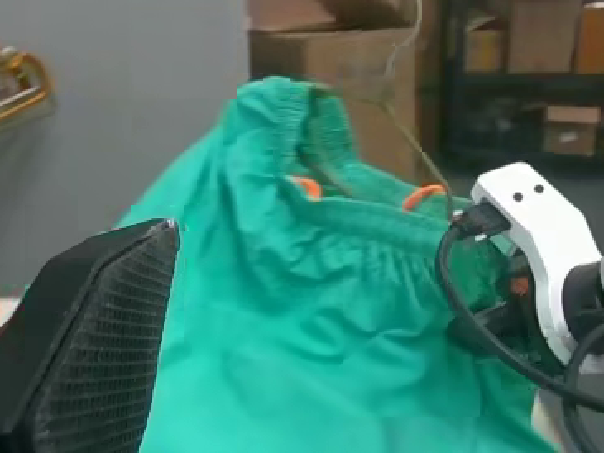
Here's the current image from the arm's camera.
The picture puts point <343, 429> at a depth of 378 mm.
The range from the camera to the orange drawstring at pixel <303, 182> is 440 mm.
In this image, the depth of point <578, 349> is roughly 329 mm.
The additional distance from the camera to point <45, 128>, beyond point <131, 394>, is 631 mm.
